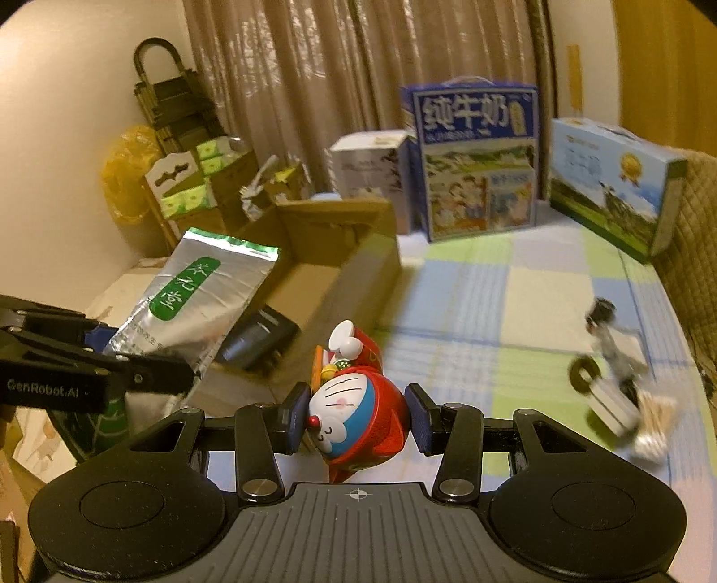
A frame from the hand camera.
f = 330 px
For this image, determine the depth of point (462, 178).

510 mm

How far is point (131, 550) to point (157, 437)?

42 mm

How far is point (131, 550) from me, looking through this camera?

33 mm

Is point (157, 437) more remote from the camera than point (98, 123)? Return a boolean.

false

